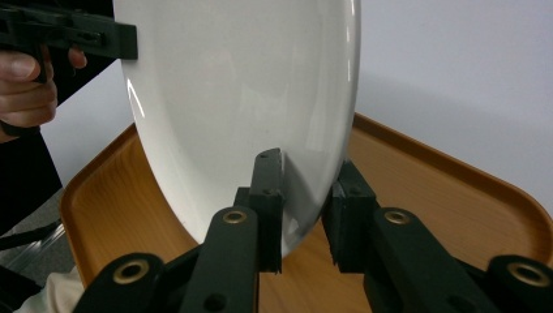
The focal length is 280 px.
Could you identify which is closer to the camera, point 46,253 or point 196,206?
point 196,206

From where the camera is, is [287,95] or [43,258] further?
[43,258]

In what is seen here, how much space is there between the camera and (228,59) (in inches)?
5.76

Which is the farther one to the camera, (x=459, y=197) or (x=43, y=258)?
(x=43, y=258)

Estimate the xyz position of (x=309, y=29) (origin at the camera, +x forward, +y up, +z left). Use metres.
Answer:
(0.085, 0.038, -0.010)

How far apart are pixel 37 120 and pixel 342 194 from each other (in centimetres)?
27.0

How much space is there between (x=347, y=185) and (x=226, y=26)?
0.108 meters

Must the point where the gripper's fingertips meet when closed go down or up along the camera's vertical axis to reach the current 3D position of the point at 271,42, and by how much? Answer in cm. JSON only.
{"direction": "up", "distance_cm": 4.9}

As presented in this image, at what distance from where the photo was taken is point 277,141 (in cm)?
11.0

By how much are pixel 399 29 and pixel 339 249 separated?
30.2cm

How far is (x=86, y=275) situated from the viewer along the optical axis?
0.253 m

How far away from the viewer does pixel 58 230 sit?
4.977 feet

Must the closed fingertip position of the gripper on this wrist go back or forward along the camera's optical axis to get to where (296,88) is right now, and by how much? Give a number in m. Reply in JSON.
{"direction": "back", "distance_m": 0.018}

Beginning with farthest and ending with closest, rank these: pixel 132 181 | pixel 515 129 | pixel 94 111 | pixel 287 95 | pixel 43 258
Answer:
pixel 43 258 → pixel 94 111 → pixel 132 181 → pixel 515 129 → pixel 287 95

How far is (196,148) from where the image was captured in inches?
7.17

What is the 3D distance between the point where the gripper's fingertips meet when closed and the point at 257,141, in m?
0.028

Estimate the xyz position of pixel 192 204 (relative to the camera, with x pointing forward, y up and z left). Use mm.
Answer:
(185, -31, 54)

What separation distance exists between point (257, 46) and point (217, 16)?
1.90 inches

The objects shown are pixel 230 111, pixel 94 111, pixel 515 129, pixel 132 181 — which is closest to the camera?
pixel 230 111

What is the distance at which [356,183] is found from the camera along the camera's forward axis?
79mm

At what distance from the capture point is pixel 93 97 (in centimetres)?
46.7

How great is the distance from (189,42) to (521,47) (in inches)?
10.72

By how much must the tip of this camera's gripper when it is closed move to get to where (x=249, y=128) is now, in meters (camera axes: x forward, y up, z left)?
(0.024, 0.020, 0.021)

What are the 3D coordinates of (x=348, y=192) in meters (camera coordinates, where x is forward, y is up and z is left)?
(0.074, -0.009, -0.019)

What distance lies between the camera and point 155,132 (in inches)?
8.11

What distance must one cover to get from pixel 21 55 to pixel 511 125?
1.153 feet

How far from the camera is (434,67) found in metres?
0.260
